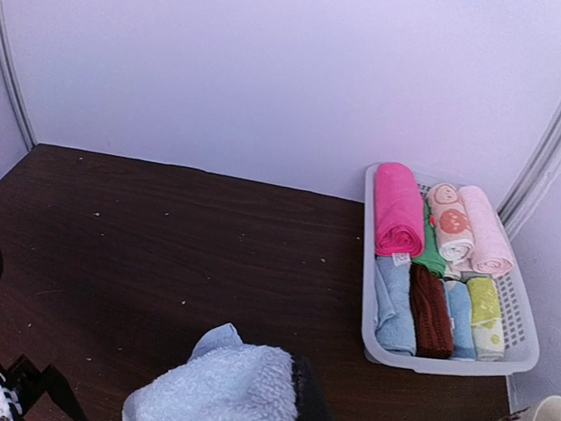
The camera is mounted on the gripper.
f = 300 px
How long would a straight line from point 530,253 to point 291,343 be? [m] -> 0.473
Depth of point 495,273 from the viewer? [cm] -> 37.6
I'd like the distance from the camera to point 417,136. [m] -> 0.466
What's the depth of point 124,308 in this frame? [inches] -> 14.4
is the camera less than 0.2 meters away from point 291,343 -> No
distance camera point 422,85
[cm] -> 40.7
